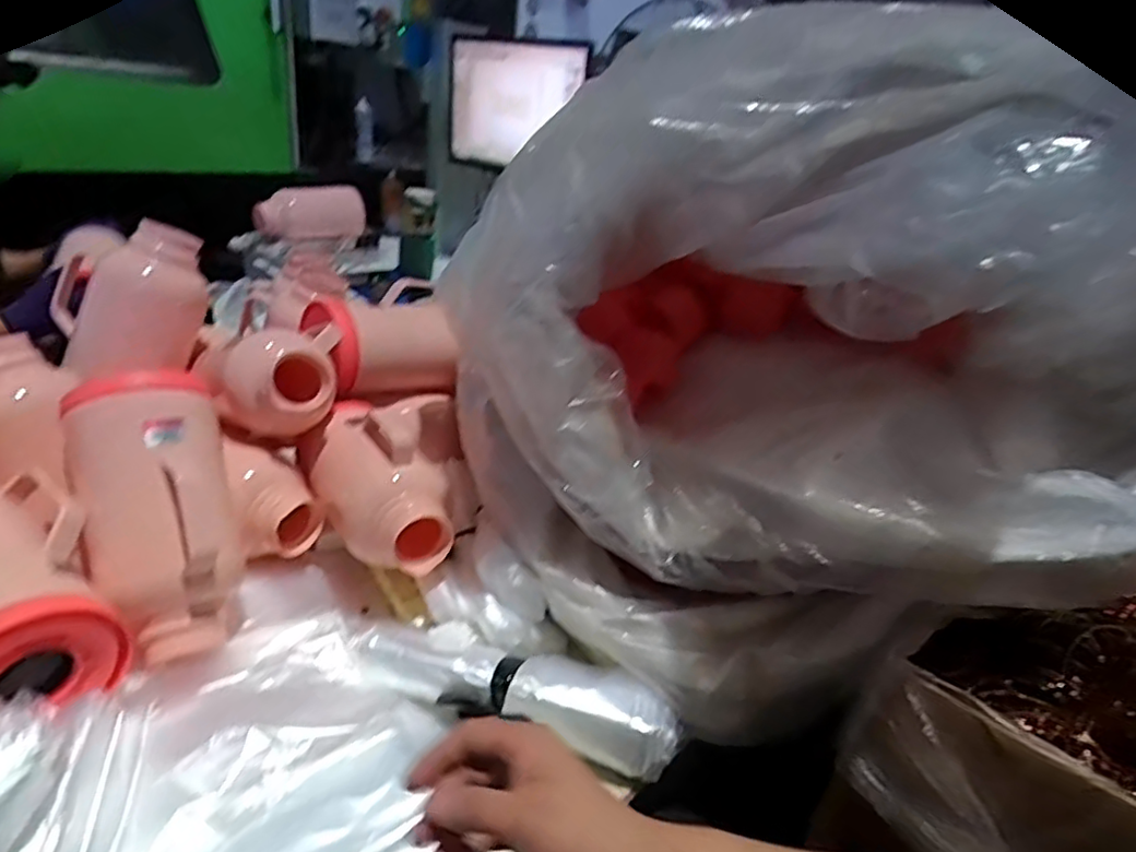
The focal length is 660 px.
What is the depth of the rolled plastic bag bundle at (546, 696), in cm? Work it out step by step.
Edge pixels: (369, 628), (679, 744)
Real span: about 32.9 cm
Span in pixels = sqrt((679 - 369)^2 + (744 - 628)^2) = 331 px
Depth = focal length * real span / span in pixels = 660 * 32.9 / 331 = 65.6 cm
